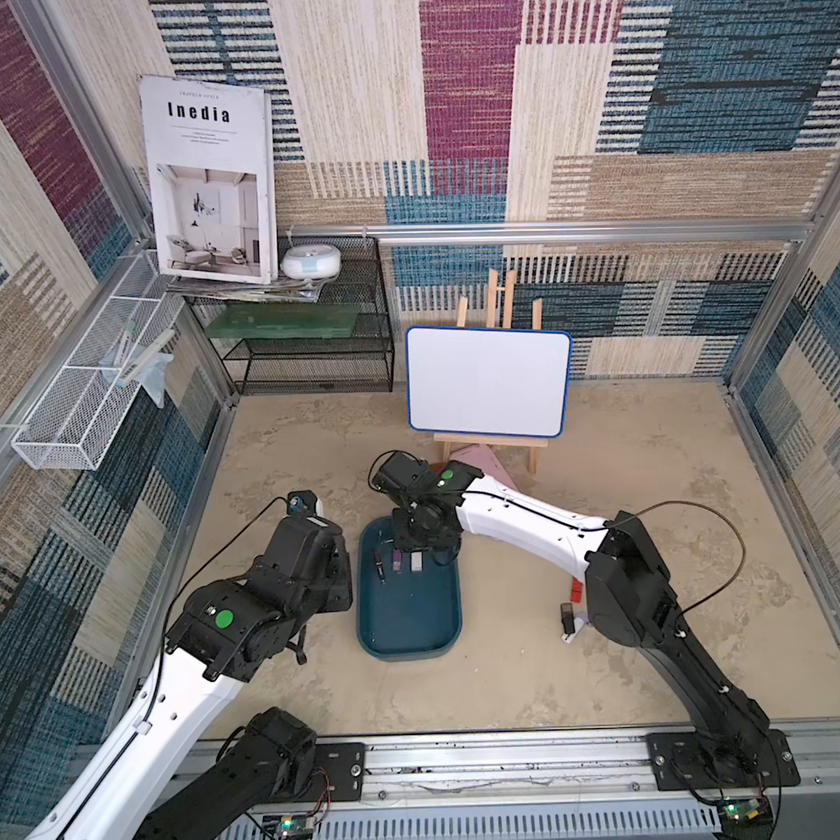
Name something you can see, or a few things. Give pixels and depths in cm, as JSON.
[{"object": "white board blue frame", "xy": [526, 392], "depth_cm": 97.5}, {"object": "aluminium front rail", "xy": [472, 788], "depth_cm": 74.0}]
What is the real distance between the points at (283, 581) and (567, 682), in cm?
52.6
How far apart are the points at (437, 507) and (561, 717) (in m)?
0.403
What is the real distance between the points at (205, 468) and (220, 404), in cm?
17.6
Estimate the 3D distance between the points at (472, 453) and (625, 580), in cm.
52.9
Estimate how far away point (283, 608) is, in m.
0.509
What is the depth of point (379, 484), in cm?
74.7
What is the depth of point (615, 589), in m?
0.535
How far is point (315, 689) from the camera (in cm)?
82.8
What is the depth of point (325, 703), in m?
0.815
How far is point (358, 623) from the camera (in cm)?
82.8
